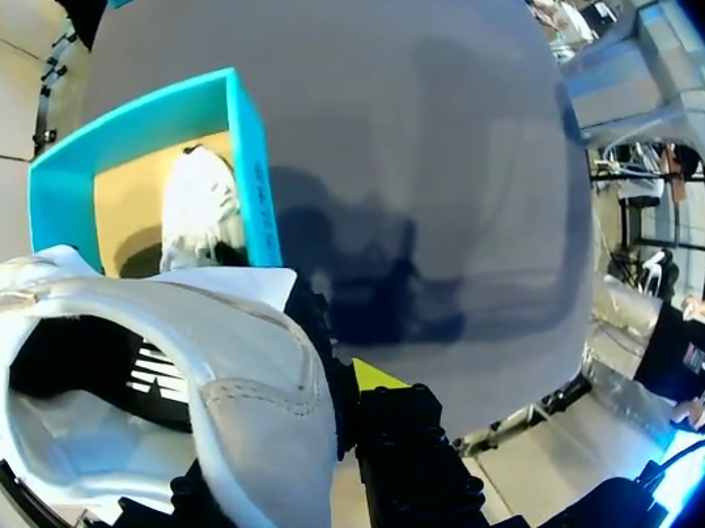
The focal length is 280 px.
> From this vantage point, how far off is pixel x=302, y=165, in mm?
Approximately 332 mm.
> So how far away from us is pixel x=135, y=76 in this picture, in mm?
Approximately 260 mm.
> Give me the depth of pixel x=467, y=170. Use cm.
Approximately 36.9 cm.
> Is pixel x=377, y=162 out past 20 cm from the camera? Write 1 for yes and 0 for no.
1
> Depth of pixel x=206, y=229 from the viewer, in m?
Approximately 0.246 m.
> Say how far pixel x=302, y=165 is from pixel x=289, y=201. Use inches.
Approximately 2.0 in.
